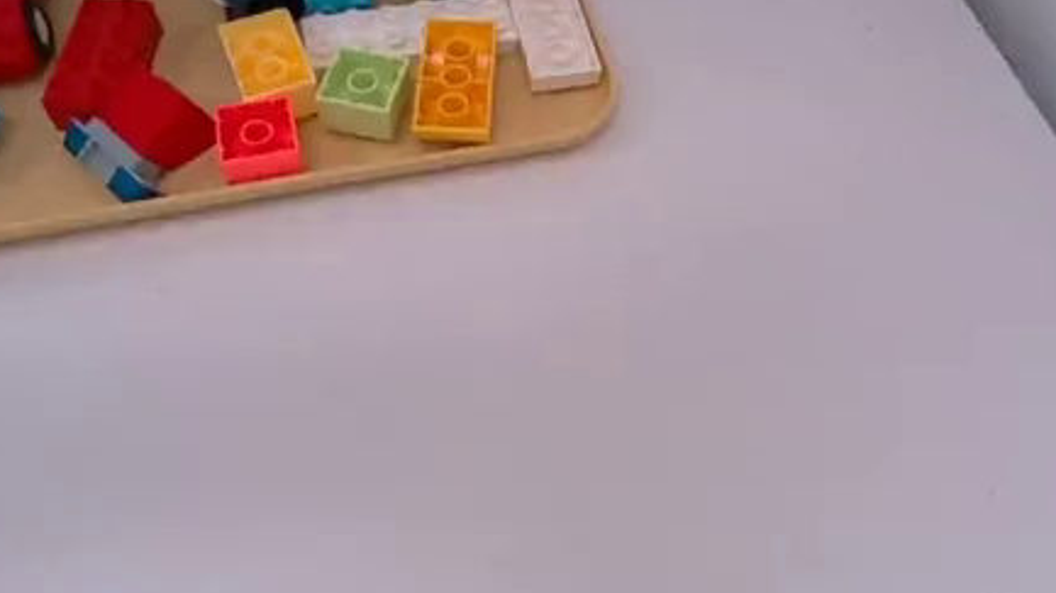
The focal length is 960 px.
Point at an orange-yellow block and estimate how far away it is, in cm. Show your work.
Pixel: (454, 86)
Opposite edges: (418, 78), (493, 83)
Span in the image = √((493 − 418)² + (83 − 78)²) = 75 px
True span ≈ 3.4 cm
Distance = focal length × true span / span in the image = 960 × 3.4 / 75 = 43.5 cm
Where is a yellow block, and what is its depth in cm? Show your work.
Pixel: (264, 54)
Opposite edges: (238, 80), (306, 55)
Span in the image = √((306 − 238)² + (80 − 55)²) = 72 px
True span ≈ 3.1 cm
Distance = focal length × true span / span in the image = 960 × 3.1 / 72 = 41.3 cm
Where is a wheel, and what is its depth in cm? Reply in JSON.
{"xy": [37, 20], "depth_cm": 42.9}
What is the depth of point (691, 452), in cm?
35.2
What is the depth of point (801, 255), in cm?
39.7
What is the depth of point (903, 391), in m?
0.366
